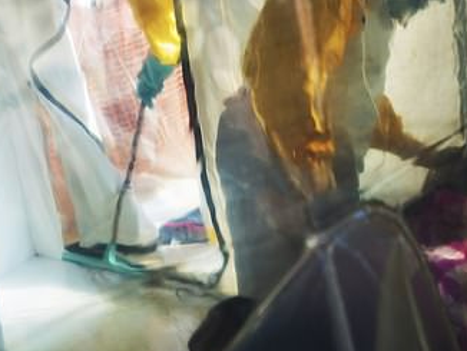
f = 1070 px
Operator: how far is it the blue glove at pixel [152, 79] to the spot at [65, 69]
In m, please. No need to be exact. Leave out the unit.
Robot: 0.3
Operator: What's the range from the camera to the tent doorway at pixel [115, 26] (m)? No need to be exact. Leave out the unit.
Robot: 4.1
Operator: Say the depth of the blue glove at pixel [152, 79]. In m, please. No need to be exact. Leave out the unit.
Robot: 4.1
Operator: How far away does the spot at [20, 194] sit from the point where this was shot (m)? No need to be exact. Leave out the unit.
Robot: 4.0
Operator: From this vantage point, how far off is the spot at [464, 277] (m)? No need to be exact. Leave out the unit.
Robot: 4.7
Operator: how far is the spot at [464, 277] from the tent doorway at pixel [115, 26] in real life
In m, please. No need to be exact. Leave out the unit.
Robot: 1.9
Operator: Measure how far the spot at [334, 86] and the spot at [20, 194] are from each other. In m, please. No need to be exact. Leave out the unit.
Robot: 1.3
Operator: How far away does the spot at [65, 69] sit from the point where this was shot (m)? No need to be exact. Leave out the unit.
Robot: 4.1
